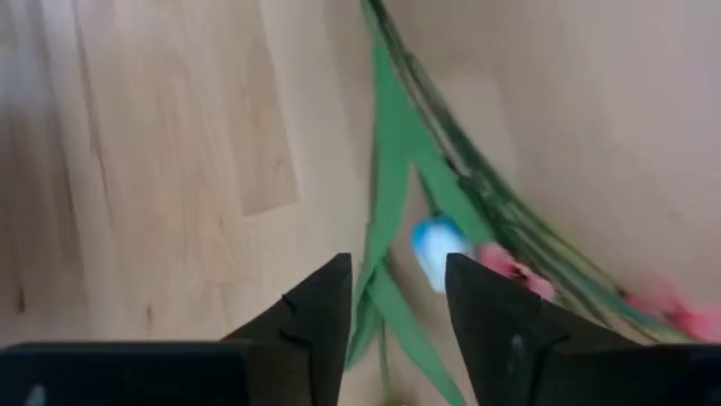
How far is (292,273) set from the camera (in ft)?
0.837

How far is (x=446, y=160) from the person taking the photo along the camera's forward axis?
22.1cm

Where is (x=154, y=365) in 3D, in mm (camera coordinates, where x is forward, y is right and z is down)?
(35, -20, 16)

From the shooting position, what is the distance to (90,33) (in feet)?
1.077

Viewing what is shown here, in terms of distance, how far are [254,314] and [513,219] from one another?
190 mm

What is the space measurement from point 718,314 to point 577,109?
4.75 inches

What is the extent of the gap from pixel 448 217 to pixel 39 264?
1.286 feet

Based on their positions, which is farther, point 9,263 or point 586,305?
point 9,263

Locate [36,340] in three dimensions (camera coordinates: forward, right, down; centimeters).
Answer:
(34.9, -31.7, 13.1)

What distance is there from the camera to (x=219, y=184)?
0.277 metres

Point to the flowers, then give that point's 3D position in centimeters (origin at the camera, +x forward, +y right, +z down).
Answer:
[438, 241], at (21.7, 4.6, 2.2)

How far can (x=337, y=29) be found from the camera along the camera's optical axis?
24.6cm

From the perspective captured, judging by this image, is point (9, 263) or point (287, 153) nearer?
point (287, 153)

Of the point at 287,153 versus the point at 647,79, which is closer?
the point at 647,79

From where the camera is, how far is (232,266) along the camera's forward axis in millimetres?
273

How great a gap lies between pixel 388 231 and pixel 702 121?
0.172 metres

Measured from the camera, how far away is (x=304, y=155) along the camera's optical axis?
0.253 metres

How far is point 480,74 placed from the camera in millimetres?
214
